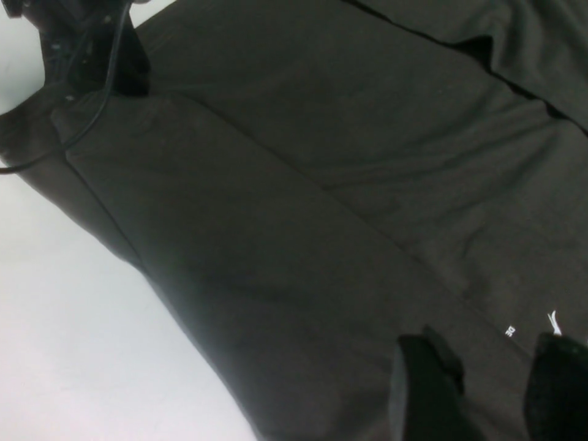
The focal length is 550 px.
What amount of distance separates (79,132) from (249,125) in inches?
5.87

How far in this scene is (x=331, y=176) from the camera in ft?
1.552

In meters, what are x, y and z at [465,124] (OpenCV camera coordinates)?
(0.154, -0.087, 0.507)

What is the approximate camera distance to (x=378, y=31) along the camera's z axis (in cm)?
57.0

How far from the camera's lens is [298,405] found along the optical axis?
37.1cm

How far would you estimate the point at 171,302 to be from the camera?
0.411 metres

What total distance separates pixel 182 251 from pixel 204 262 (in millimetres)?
21

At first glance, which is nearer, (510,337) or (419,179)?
(510,337)

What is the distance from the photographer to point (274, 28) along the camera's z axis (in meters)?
0.563

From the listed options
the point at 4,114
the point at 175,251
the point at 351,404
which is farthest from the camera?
the point at 4,114

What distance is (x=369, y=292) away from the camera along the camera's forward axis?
1.368 ft

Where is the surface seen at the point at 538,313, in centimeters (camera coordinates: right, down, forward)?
(17.9, 6.9, 41.4)

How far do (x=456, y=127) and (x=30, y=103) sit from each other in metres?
0.387

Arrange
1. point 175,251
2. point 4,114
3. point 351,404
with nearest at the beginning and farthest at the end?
point 351,404
point 175,251
point 4,114

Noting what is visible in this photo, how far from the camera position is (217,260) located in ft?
1.402

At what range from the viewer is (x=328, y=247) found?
17.16 inches

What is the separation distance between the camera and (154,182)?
464mm

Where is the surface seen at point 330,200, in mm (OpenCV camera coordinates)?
(30, -16, 459)

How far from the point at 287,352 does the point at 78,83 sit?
0.899ft

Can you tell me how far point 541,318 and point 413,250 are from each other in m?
0.103

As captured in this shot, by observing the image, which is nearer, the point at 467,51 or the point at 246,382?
the point at 246,382

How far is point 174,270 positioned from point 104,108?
0.589 feet

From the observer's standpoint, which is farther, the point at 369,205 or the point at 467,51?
the point at 467,51
